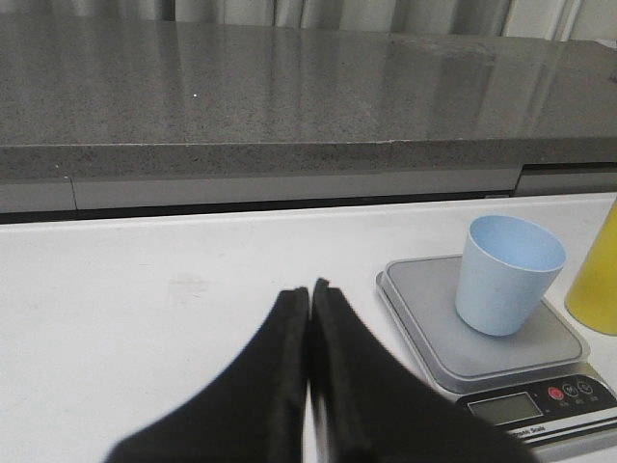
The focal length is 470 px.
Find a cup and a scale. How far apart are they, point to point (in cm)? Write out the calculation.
Cup: pixel (522, 256), depth ≈ 39.9 cm
Scale: pixel (530, 381), depth ≈ 38.5 cm
Gap across the image ≈ 10.0 cm
Depth gap = 39.9 − 38.5 = 1.4 cm
Total distance = √(gap across the image² + depth gap²) = √(10.0² + 1.4²) = 10.1 cm
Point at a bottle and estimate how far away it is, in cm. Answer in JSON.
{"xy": [592, 294], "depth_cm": 45.4}
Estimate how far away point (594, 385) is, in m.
0.39
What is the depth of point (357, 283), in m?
0.51
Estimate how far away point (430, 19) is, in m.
1.17
